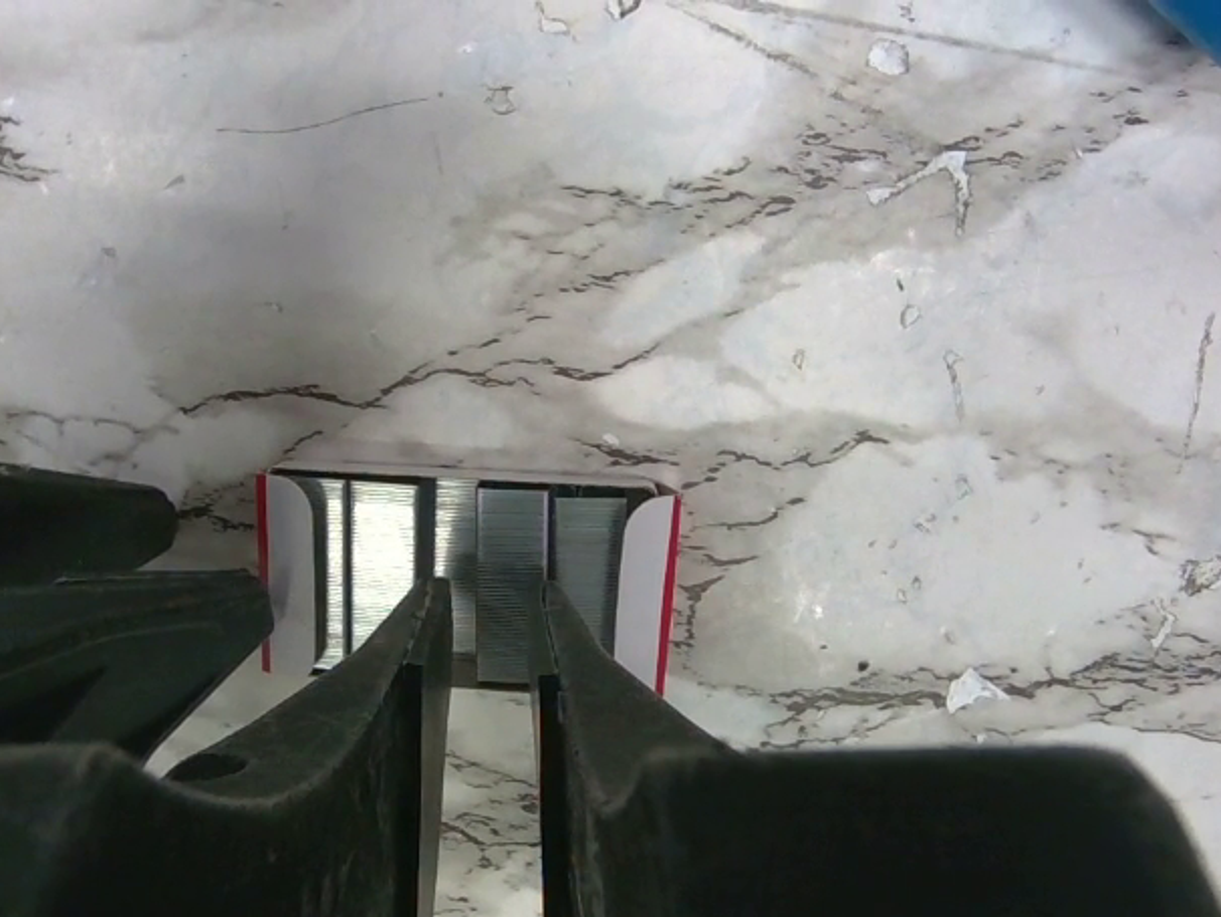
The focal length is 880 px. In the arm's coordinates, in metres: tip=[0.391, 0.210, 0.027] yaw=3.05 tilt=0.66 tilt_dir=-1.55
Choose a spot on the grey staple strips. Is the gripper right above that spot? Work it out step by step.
Grey staple strips: at (375, 549)
Where the gripper would land: (497, 590)
Error right in the image ≈ -0.022 m
Error up in the image ≈ 0.007 m
Image right, in the arm's axes = (cos(yaw), sin(yaw)) = (cos(3.05), sin(3.05)) = (-0.996, 0.091)
Image up, in the arm's axes = (-sin(yaw), cos(yaw)) = (-0.091, -0.996)
Move = error right × image right + error up × image up = -0.022 × (-0.996, 0.091) + 0.007 × (-0.091, -0.996) = (0.021, -0.009) m
Goal = tip + move = (0.391, 0.210) + (0.021, -0.009) = (0.412, 0.201) m
Length of the move = √(0.021² + (-0.009)²) = 0.023 m
Lined up (within 0.02 m)? 0.023 ≥ 0.02, so no
